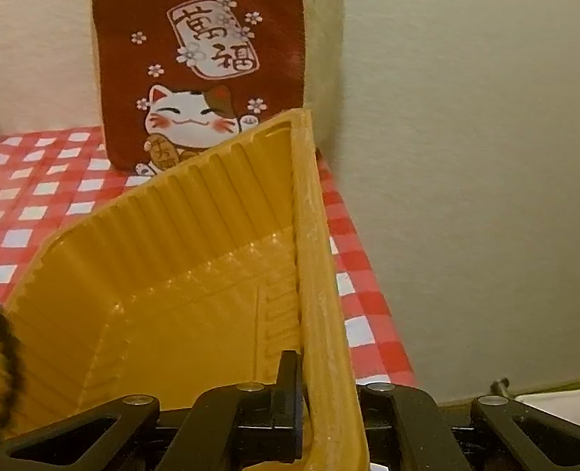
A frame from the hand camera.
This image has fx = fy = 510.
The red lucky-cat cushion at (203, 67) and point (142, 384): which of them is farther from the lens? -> the red lucky-cat cushion at (203, 67)
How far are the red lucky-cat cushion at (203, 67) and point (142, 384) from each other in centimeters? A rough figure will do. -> approximately 34 cm
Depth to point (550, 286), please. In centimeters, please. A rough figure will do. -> approximately 98 cm
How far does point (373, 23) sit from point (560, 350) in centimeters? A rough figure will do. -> approximately 89 cm
